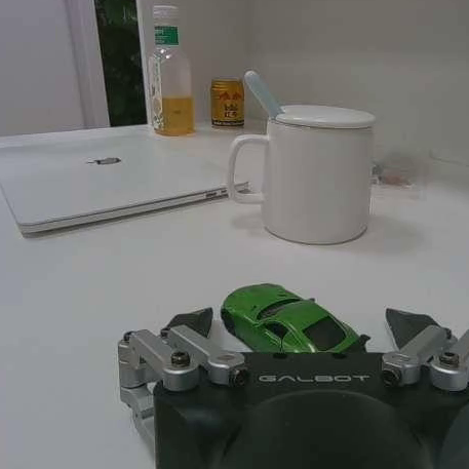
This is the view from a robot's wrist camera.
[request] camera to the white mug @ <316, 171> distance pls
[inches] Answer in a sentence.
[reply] The depth of the white mug @ <316, 171> is 11.6 inches.
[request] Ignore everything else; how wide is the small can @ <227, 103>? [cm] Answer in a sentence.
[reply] Edge to edge, the small can @ <227, 103> spans 6.1 centimetres.
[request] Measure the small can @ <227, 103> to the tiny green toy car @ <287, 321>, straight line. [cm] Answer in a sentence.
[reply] Going straight from the small can @ <227, 103> to the tiny green toy car @ <287, 321> covers 63.0 centimetres.
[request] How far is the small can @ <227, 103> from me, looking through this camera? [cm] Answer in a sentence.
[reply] The estimated depth of the small can @ <227, 103> from the camera is 74.3 centimetres.
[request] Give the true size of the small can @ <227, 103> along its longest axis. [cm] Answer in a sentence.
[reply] The maximum extent of the small can @ <227, 103> is roughly 8.7 centimetres.
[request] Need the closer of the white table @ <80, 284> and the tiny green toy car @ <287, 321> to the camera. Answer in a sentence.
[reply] Of the white table @ <80, 284> and the tiny green toy car @ <287, 321>, the camera is closer to the tiny green toy car.
